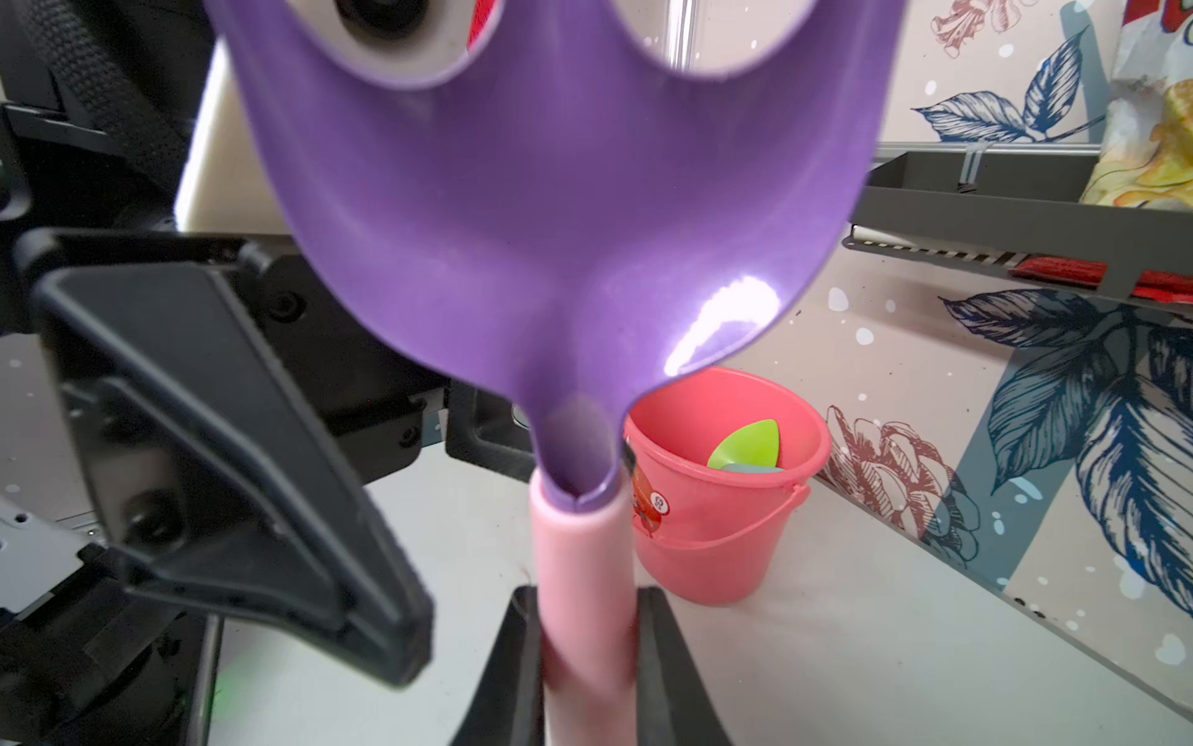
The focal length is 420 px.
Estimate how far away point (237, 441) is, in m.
0.065
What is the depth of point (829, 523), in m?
0.556
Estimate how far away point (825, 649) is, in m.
0.409
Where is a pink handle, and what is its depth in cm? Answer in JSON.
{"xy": [603, 692], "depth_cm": 7.7}
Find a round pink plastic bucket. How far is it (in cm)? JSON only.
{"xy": [710, 521], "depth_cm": 38.2}
